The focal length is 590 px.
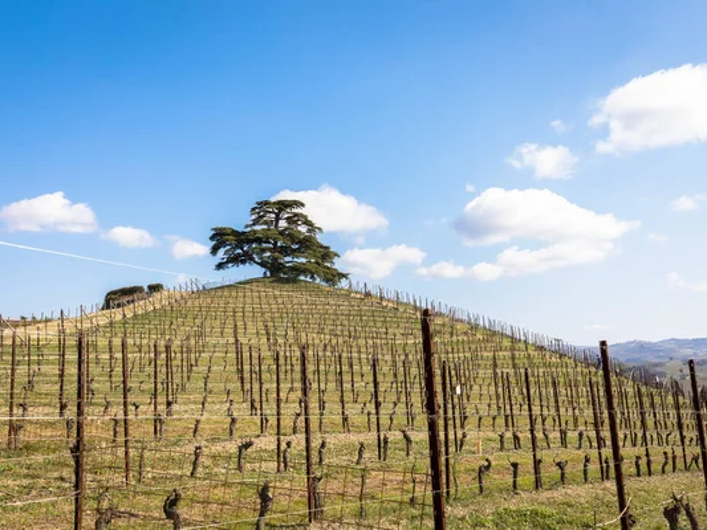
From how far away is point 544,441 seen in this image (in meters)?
25.4

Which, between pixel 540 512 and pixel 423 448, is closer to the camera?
pixel 540 512

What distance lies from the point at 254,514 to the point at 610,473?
12809mm

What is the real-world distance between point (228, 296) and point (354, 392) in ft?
99.5

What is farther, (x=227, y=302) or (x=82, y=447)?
(x=227, y=302)

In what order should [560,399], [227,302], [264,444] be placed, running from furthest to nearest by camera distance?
1. [227,302]
2. [560,399]
3. [264,444]

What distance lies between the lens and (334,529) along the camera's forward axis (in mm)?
10865

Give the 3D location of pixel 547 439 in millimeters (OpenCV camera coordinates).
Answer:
(7566, 6824, 22897)

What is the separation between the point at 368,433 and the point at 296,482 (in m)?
7.52

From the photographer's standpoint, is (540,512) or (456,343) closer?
(540,512)

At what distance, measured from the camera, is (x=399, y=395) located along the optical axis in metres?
30.6

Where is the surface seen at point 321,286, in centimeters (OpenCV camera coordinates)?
(-352, 244, 6468)

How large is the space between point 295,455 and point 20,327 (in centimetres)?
2637

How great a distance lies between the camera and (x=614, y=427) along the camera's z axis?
29.3 ft

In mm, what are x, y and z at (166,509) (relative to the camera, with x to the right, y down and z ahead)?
(-3064, 4011, 9589)

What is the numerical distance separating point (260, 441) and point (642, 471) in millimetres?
14426

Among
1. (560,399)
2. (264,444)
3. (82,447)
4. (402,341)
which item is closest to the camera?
(82,447)

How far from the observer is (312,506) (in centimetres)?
1118

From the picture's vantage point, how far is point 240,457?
14979 millimetres

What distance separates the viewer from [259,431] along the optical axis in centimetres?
2128

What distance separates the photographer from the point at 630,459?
2365 cm

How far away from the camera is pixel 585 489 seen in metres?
16.2

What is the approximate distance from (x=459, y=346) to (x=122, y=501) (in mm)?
34318
